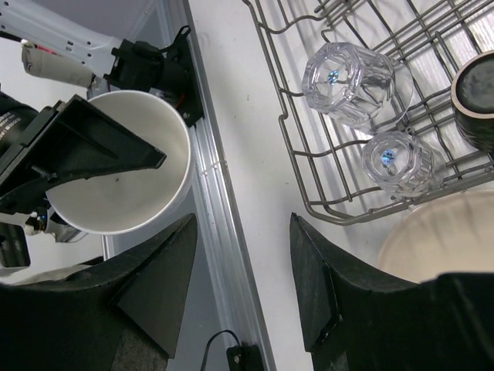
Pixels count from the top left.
Which way is the dark mug from the fingertips, left or right, and how far?
Options: right: 16 cm | left: 16 cm
Answer: right: 16 cm
